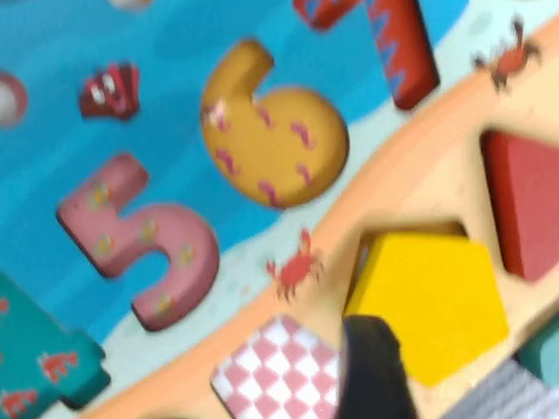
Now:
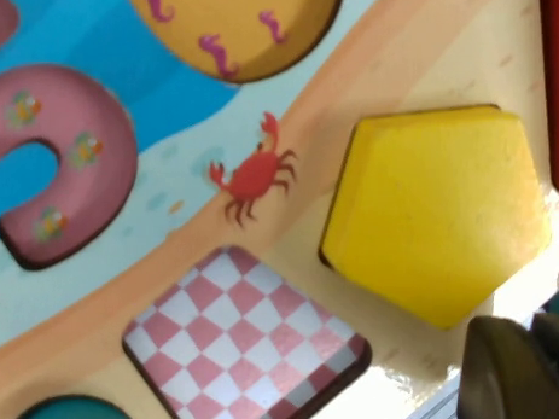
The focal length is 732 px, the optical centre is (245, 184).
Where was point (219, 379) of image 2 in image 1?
[277, 412]
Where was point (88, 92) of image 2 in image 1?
[189, 219]
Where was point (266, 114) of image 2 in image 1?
[302, 228]
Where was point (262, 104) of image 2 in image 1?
[299, 222]
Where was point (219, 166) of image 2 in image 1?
[272, 263]
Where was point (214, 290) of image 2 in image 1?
[271, 346]
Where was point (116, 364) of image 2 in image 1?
[206, 398]
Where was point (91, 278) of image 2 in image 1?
[190, 339]
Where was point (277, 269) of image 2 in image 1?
[314, 331]
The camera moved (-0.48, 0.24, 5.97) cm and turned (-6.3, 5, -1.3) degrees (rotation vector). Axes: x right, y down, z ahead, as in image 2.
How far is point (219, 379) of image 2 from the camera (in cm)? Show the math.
In image 1: (277, 412)
Lens distortion: small
Corrected for the turn = (277, 412) rotated by (6.3, -5, 1.3) degrees = (209, 326)
Disparity in y = 326 − 379 = -53 px
Pixels from centre = 326 − 184 = 142 px
Depth = (focal length × move down − pixels from centre × move ahead) / disparity = (732 × 0.24 − 142 × 5.97) / (-53) = (175.68 − 847.74) / (-53) = -672.06 / (-53) = 12.7 cm
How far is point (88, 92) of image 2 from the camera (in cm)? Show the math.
In image 1: (189, 219)
Lens distortion: small
Corrected for the turn = (189, 219) rotated by (6.3, -5, 1.3) degrees = (124, 136)
Disparity in y = 136 − 92 = 44 px
Pixels from centre = 136 − 184 = -48 px
Depth = (focal length × move down − pixels from centre × move ahead) / disparity = (732 × 0.24 − (-48) × 5.97) / 44 = (175.68 − (-286.56)) / 44 = 462.24 / 44 = 10.5 cm
